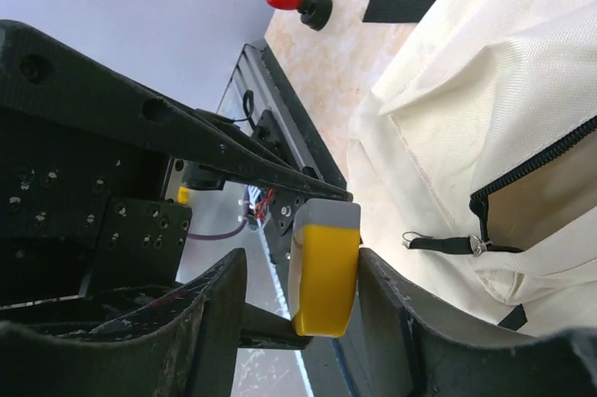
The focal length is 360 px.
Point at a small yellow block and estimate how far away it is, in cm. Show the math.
Location: (326, 269)
Edges: (318, 336), (328, 199)
Apparent size = √((328 − 318)² + (336 − 199)²) = 137 px
Physical size ≈ 5.0 cm
Depth = focal length × physical size ÷ apparent size = 360 × 5.0 ÷ 137 = 13.1 cm
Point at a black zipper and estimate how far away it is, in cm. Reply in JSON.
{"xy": [562, 143], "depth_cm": 14.9}
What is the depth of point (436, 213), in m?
0.238
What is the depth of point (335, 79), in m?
0.415
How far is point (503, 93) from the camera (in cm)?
16.0
